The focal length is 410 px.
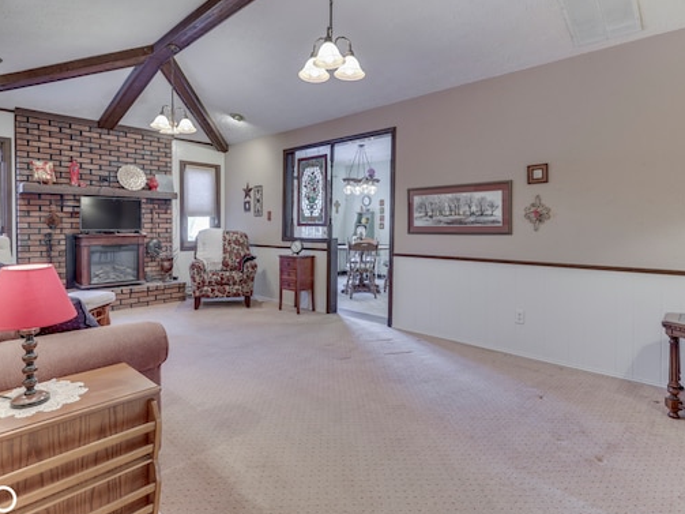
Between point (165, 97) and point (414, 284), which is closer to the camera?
point (414, 284)

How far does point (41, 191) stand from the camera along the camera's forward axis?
527 centimetres

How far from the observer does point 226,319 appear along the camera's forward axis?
5.10m

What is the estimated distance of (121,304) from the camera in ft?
18.8

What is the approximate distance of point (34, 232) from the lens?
5.47 meters

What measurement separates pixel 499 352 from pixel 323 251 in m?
2.69

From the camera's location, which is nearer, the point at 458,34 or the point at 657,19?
the point at 657,19

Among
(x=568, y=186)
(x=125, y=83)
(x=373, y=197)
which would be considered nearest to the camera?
(x=568, y=186)

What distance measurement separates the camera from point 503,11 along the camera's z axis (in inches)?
121

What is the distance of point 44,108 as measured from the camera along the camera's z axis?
17.8ft

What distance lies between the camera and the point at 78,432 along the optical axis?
1345 millimetres

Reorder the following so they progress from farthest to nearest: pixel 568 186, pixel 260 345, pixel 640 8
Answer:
1. pixel 260 345
2. pixel 568 186
3. pixel 640 8

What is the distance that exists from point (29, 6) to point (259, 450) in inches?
148

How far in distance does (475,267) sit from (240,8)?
3.14m

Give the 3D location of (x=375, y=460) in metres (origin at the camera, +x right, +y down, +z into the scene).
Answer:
(0.16, 0.99, 2.03)

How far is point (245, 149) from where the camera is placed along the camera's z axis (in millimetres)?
6838

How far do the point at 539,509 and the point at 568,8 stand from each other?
3.22 metres

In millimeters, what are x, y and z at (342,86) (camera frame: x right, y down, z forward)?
(10, -1900, 4616)

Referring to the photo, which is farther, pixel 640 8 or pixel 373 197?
pixel 373 197

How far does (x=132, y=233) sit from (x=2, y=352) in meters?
4.93

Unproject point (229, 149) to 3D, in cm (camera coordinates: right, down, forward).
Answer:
(-191, -183, 715)

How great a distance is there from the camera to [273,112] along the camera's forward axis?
5613 millimetres

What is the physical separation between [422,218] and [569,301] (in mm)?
1668
